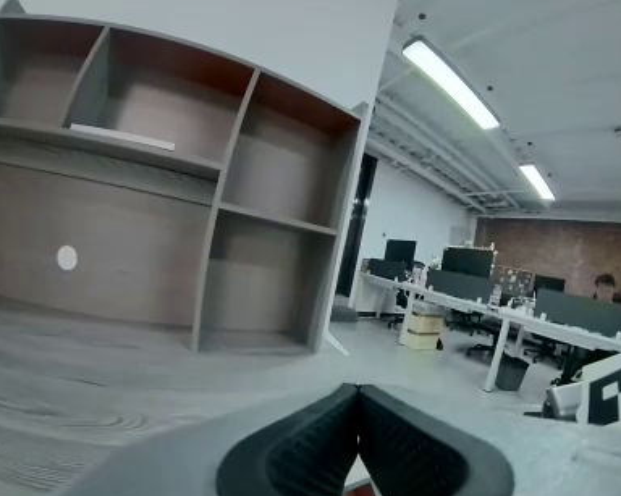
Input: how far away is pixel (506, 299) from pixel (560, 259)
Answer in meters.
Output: 3.04
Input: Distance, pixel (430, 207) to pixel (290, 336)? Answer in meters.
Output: 4.62
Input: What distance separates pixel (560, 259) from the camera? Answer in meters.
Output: 3.16
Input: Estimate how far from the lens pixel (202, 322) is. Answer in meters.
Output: 0.55
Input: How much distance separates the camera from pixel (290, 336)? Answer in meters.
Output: 0.60
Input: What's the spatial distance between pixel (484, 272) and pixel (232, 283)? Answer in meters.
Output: 2.39
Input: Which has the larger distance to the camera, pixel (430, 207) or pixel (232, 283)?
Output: pixel (430, 207)
